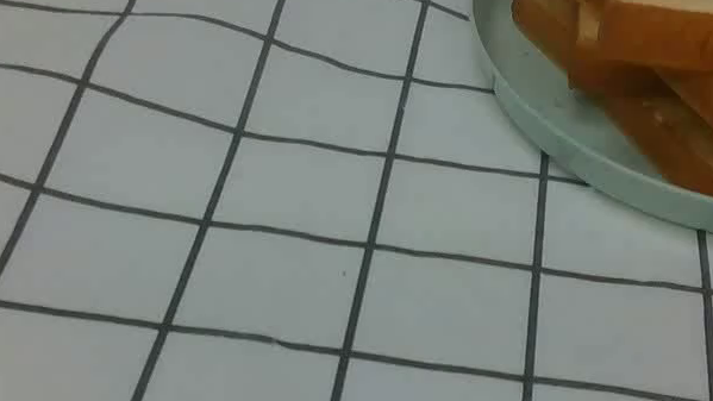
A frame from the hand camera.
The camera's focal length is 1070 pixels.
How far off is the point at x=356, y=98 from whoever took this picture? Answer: Roughly 0.351 m from the viewpoint.
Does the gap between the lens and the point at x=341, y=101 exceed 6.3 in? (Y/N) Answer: Y
